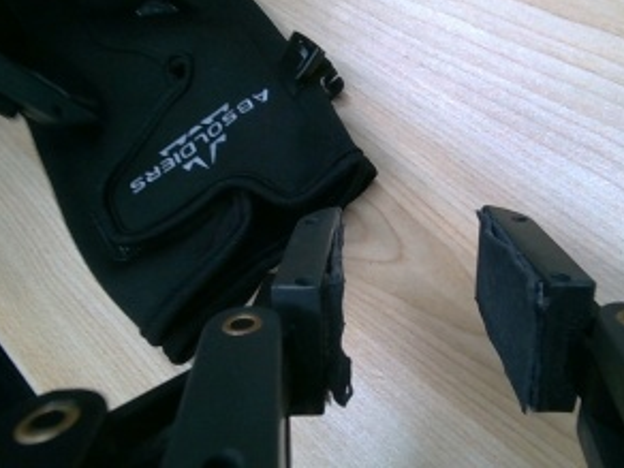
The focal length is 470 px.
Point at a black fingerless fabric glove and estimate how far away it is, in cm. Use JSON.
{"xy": [216, 152], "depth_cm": 14.2}
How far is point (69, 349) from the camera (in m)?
0.17
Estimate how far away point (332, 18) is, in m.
0.18
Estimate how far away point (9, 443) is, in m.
0.05
